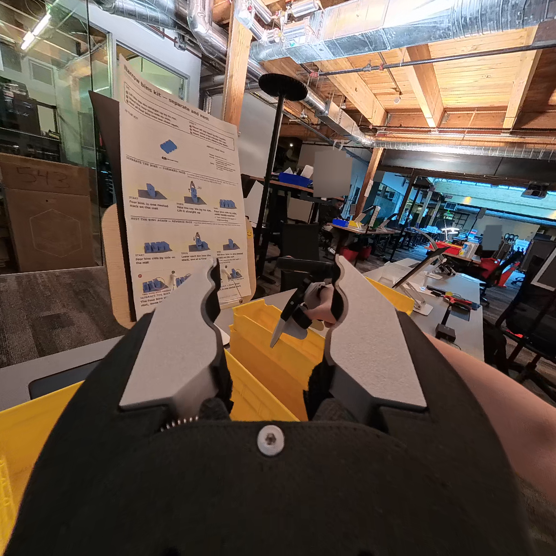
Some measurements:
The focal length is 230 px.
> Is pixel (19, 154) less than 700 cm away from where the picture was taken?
yes
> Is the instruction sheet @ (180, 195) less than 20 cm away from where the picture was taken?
no
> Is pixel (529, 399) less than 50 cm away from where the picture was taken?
yes
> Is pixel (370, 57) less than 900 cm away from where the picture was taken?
yes
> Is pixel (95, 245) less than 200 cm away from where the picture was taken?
no
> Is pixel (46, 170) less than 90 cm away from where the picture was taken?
no
